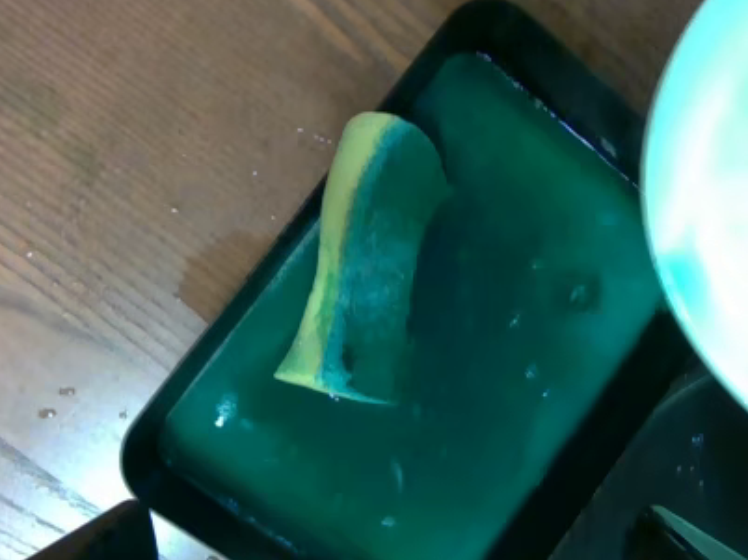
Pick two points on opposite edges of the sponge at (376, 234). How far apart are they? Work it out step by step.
Physical size ≈ 11.2 cm
Endpoints: (334, 395), (407, 121)
Size in pixels = √((407 − 334)² + (395 − 121)²) = 284 px
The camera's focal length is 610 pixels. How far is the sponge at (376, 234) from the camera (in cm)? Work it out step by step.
Depth = focal length × physical size / size in pixels = 610 × 11.2 / 284 = 24.1 cm
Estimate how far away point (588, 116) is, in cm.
30.6
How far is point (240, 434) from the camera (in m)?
0.294
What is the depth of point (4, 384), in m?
0.277
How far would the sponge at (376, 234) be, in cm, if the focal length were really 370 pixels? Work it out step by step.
Depth = focal length × physical size / size in pixels = 370 × 11.2 / 284 = 14.6 cm
